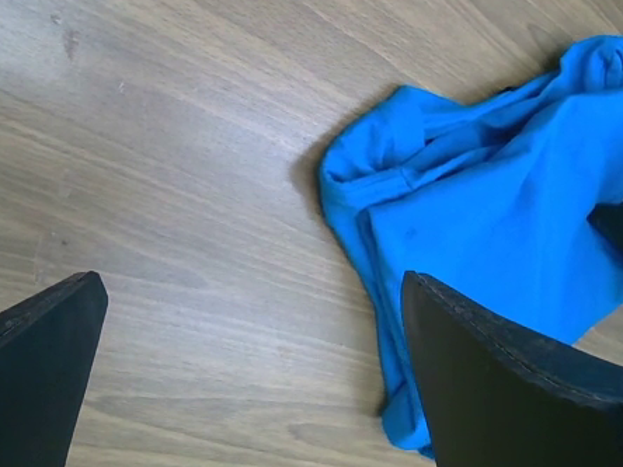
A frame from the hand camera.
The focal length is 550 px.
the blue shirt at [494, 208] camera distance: 0.330 m
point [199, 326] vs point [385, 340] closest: Point [199, 326]
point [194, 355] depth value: 0.284 m
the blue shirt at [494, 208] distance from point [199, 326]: 0.183 m
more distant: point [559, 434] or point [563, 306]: Point [563, 306]
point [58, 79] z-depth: 0.221 m
